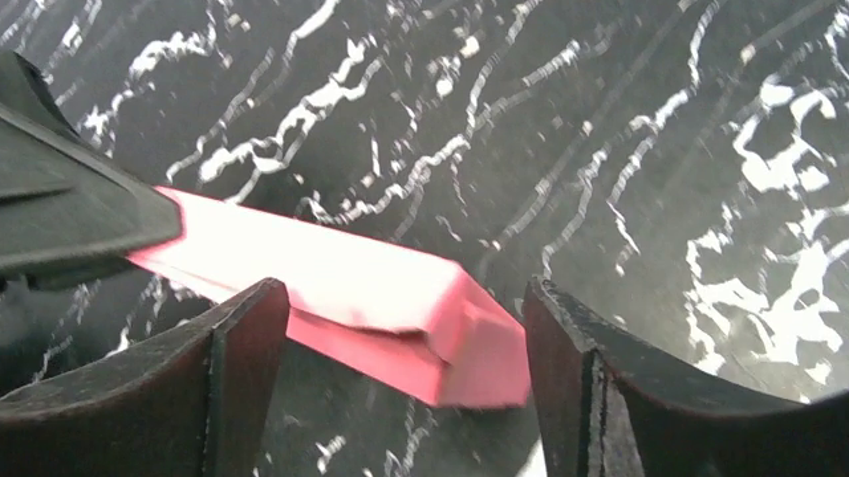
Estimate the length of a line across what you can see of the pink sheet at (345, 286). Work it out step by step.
True size ≈ 3.3 cm
Edges: (316, 350), (368, 238)
Size in pixels = √((368 − 316)² + (350 − 238)²) = 123 px
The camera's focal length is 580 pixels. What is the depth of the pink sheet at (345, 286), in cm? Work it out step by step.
Distance = focal length × true size ÷ size in pixels = 580 × 3.3 ÷ 123 = 15.6 cm
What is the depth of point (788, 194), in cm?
19.3
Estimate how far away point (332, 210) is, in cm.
26.4
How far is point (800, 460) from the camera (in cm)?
4.5
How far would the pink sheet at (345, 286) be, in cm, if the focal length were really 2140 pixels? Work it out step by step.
Distance = focal length × true size ÷ size in pixels = 2140 × 3.3 ÷ 123 = 57.4 cm
